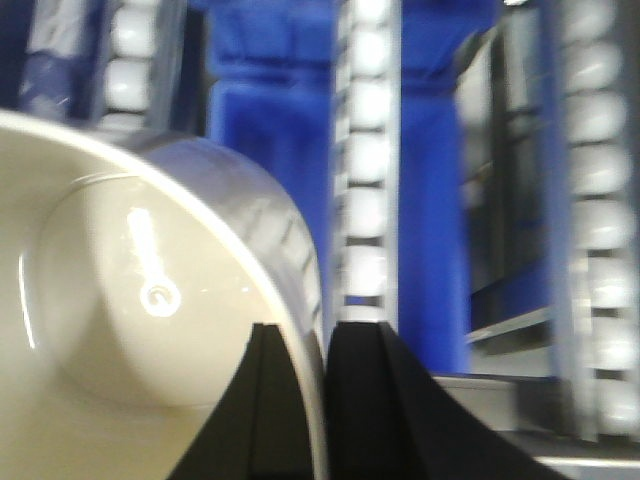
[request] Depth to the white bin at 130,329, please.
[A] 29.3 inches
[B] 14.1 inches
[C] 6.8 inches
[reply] C
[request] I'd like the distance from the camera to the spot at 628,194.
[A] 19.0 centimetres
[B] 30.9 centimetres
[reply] B
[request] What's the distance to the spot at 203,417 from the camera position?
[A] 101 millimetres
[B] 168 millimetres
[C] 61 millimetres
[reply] B
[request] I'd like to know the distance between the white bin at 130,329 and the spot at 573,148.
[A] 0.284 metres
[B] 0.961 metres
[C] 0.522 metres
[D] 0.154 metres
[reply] A
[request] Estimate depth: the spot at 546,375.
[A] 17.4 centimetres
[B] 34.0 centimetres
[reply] B
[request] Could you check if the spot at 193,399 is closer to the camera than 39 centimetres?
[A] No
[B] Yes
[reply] B
